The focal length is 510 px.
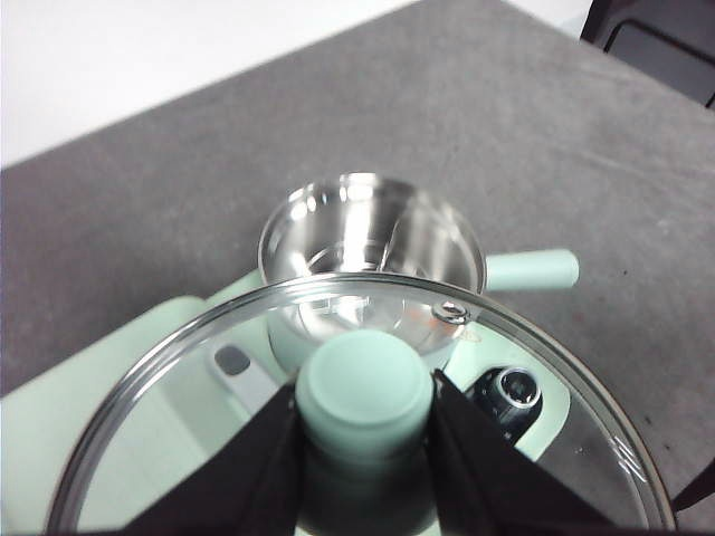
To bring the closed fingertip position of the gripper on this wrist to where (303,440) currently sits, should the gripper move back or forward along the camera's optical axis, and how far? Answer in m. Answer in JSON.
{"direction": "back", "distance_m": 0.020}

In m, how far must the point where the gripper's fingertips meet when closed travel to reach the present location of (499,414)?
0.280

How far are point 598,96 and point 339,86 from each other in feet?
1.228

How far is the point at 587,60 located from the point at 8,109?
0.774m

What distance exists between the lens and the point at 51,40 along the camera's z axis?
501mm

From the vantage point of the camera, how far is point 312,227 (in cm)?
37.3

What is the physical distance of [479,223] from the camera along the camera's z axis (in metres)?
0.569

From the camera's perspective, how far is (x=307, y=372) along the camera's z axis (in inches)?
4.16

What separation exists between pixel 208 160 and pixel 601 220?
0.459 metres

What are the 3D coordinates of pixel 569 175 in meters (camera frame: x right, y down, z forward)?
(0.251, -0.114, 0.630)

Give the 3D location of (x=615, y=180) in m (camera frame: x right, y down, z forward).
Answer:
(0.309, -0.109, 0.634)

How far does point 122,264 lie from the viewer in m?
0.491

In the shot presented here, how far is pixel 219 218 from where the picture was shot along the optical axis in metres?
0.537

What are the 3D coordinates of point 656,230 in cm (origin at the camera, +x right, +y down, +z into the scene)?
(33.4, -4.3, 58.9)

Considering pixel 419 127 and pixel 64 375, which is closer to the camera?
pixel 64 375

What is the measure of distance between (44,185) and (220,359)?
37.0cm

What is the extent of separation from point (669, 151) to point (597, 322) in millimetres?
321

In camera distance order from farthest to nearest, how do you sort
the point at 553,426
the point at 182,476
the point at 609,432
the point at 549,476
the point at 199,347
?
the point at 553,426, the point at 182,476, the point at 199,347, the point at 609,432, the point at 549,476

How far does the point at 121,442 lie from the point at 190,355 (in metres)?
0.189

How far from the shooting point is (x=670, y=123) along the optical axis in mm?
716

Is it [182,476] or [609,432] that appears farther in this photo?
[182,476]

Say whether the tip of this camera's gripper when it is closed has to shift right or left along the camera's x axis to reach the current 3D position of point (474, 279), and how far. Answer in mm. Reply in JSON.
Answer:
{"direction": "right", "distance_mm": 72}

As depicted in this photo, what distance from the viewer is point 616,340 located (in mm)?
496

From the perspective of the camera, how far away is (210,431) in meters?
0.321

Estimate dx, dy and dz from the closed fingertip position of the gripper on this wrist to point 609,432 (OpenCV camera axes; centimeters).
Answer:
(6.8, 1.7, 2.2)

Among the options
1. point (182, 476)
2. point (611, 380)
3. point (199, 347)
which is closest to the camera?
point (199, 347)

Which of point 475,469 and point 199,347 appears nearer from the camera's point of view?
point 475,469
